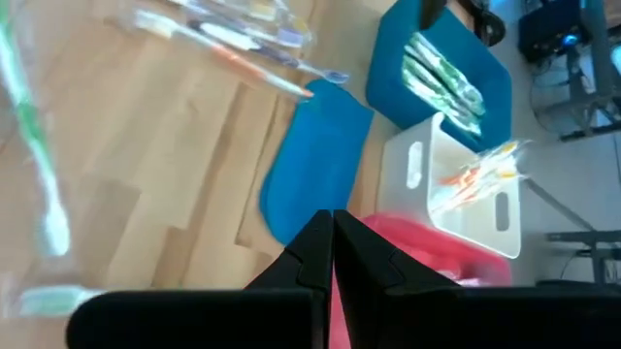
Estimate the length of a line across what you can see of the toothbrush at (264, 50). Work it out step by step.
Real size ≈ 18.8 cm
Endpoints: (188, 21), (346, 82)
Size in pixels = √((346 − 188)² + (82 − 21)²) = 169 px
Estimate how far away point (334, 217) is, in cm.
9.9
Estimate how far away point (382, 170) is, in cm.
40.2
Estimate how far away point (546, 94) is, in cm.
293.1
